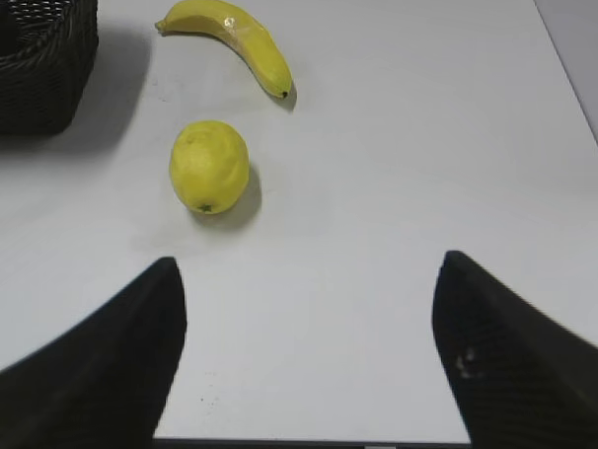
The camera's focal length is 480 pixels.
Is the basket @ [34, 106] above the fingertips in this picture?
Yes.
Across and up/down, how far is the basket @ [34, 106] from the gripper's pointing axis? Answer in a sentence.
Aligning the claw with the basket @ [34, 106] in the tool frame takes 23 centimetres to the left and 3 centimetres down.
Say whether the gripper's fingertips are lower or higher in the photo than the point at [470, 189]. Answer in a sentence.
The gripper's fingertips are lower in the photo.
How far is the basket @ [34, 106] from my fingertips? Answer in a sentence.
Distance from the claw tips to the basket is estimated at 38 centimetres.
